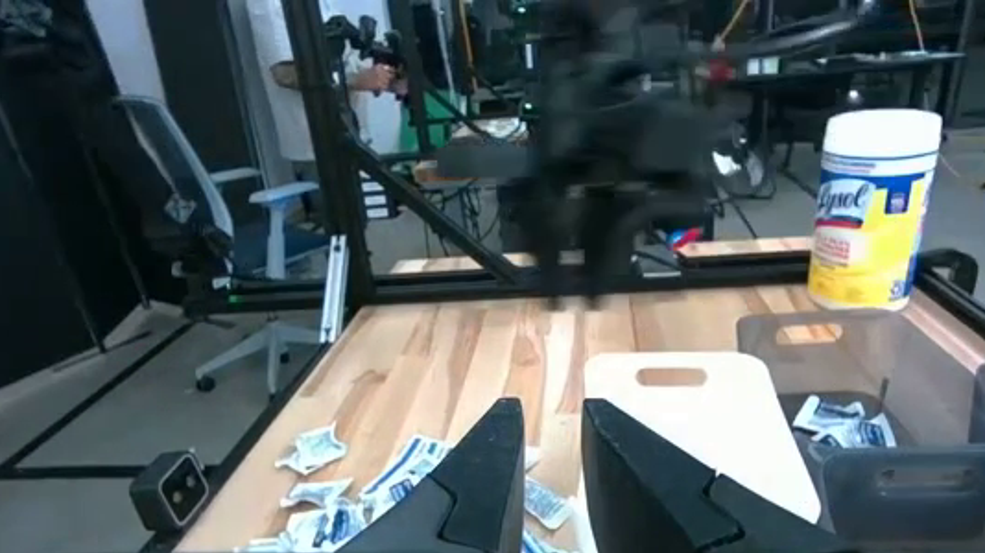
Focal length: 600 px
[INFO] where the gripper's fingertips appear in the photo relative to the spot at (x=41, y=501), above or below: above
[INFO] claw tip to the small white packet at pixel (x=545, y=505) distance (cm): 35.7
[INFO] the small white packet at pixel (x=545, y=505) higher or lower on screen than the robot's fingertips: lower
